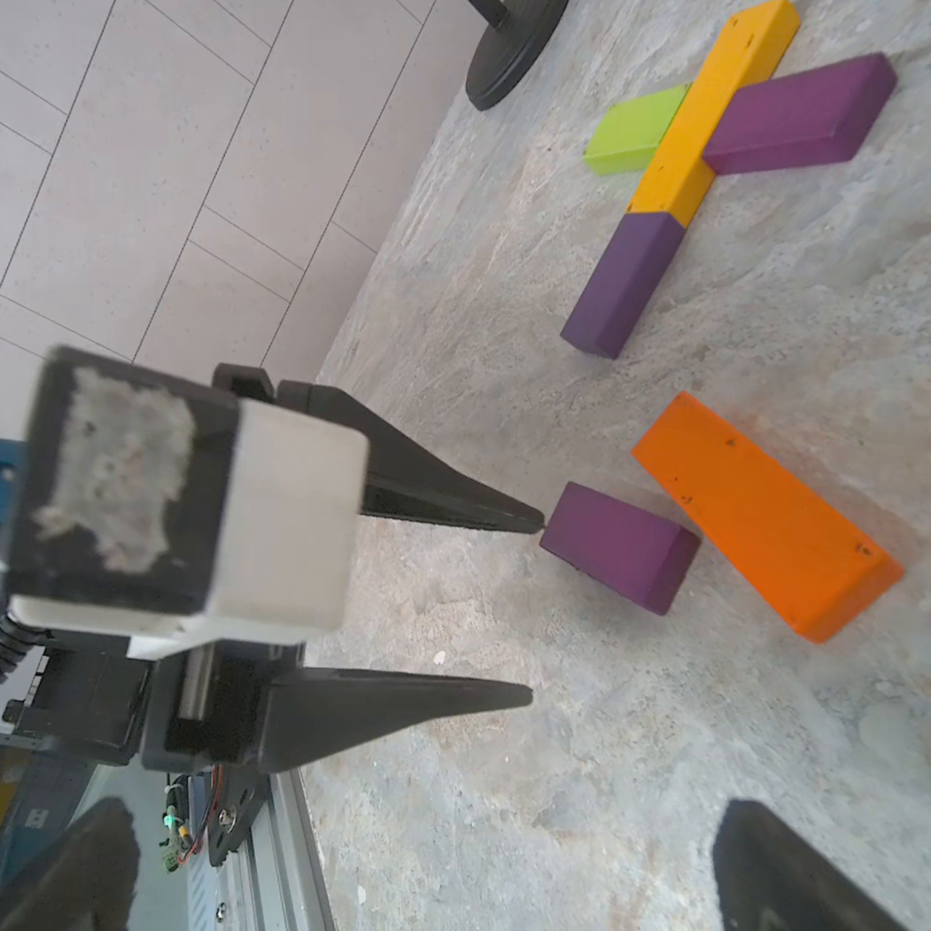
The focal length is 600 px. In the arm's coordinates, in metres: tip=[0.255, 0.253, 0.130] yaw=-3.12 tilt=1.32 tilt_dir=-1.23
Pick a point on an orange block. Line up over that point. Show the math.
Orange block: at (814, 565)
Spot straight below the gripper: (796, 904)
Offset right in the image ~ 0.040 m
Offset up in the image ~ 0.068 m
Image right, in the arm's axes = (cos(yaw), sin(yaw)) = (cos(-3.12), sin(-3.12)) = (-1.000, -0.022)
Image up, in the arm's axes = (-sin(yaw), cos(yaw)) = (0.022, -1.000)
Move = offset right * image right + offset up * image up = 0.040 * (-1.000, -0.022) + 0.068 * (0.022, -1.000) = (-0.039, -0.069) m
Target = tip + move = (0.255, 0.253) + (-0.039, -0.069) = (0.216, 0.184) m
Distance to move = sqrt((-0.039)**2 + (-0.069)**2) = 0.079 m
Lined up already (within 0.02 m)? 0.079 >= 0.02, so no
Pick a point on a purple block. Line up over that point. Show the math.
Purple block: at (619, 543)
Spot straight below the gripper: (796, 904)
Offset right in the image ~ -0.017 m
Offset up in the image ~ 0.105 m
Image right, in the arm's axes = (cos(yaw), sin(yaw)) = (cos(-3.12), sin(-3.12)) = (-1.000, -0.022)
Image up, in the arm's axes = (-sin(yaw), cos(yaw)) = (0.022, -1.000)
Move = offset right * image right + offset up * image up = -0.017 * (-1.000, -0.022) + 0.105 * (0.022, -1.000) = (0.019, -0.105) m
Target = tip + move = (0.255, 0.253) + (0.019, -0.105) = (0.274, 0.148) m
Distance to move = sqrt(0.019**2 + (-0.105)**2) = 0.107 m
Lined up already (within 0.02 m)? 0.107 >= 0.02, so no
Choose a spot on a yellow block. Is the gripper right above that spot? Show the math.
Yellow block: at (748, 48)
Spot straight below the gripper: (796, 904)
Offset right in the image ~ 0.104 m (measured in the arm's xy plane; from this camera angle, the point appears left of the landing spot)
Offset up in the image ~ 0.280 m
Image right, in the arm's axes = (cos(yaw), sin(yaw)) = (cos(-3.12), sin(-3.12)) = (-1.000, -0.022)
Image up, in the arm's axes = (-sin(yaw), cos(yaw)) = (0.022, -1.000)
Move = offset right * image right + offset up * image up = 0.104 * (-1.000, -0.022) + 0.280 * (0.022, -1.000) = (-0.098, -0.282) m
Target = tip + move = (0.255, 0.253) + (-0.098, -0.282) = (0.157, -0.029) m
Distance to move = sqrt((-0.098)**2 + (-0.282)**2) = 0.299 m
Lined up (within 0.02 m)? 0.299 >= 0.02, so no
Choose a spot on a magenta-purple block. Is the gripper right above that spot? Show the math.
Magenta-purple block: at (642, 247)
Spot straight below the gripper: (796, 904)
Offset right in the image ~ 0.032 m (measured in the arm's xy plane; from this camera angle, the point appears left of the landing spot)
Offset up in the image ~ 0.228 m
Image right, in the arm's axes = (cos(yaw), sin(yaw)) = (cos(-3.12), sin(-3.12)) = (-1.000, -0.022)
Image up, in the arm's axes = (-sin(yaw), cos(yaw)) = (0.022, -1.000)
Move = offset right * image right + offset up * image up = 0.032 * (-1.000, -0.022) + 0.228 * (0.022, -1.000) = (-0.027, -0.229) m
Target = tip + move = (0.255, 0.253) + (-0.027, -0.229) = (0.228, 0.024) m
Distance to move = sqrt((-0.027)**2 + (-0.229)**2) = 0.231 m
Lined up (within 0.02 m)? 0.231 >= 0.02, so no
